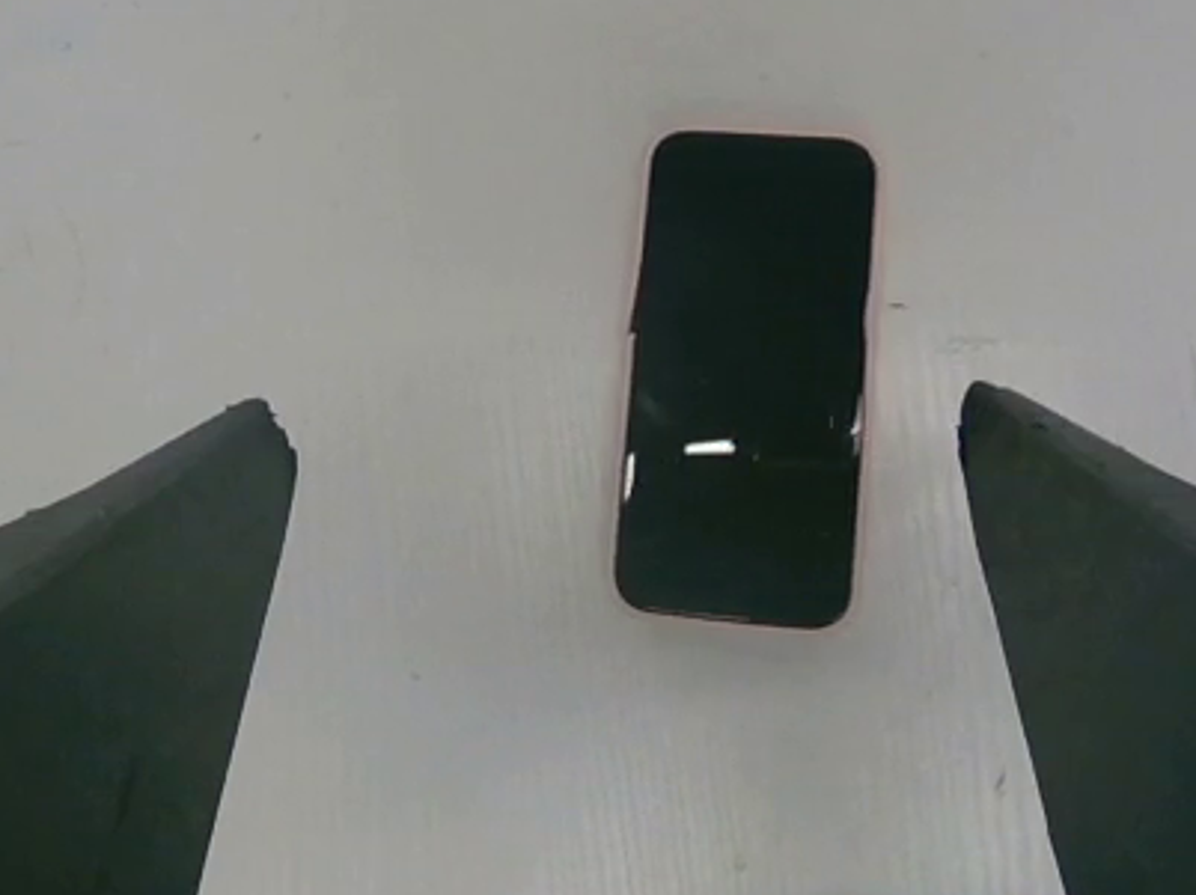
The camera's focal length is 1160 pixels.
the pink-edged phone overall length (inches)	6
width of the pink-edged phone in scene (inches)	3
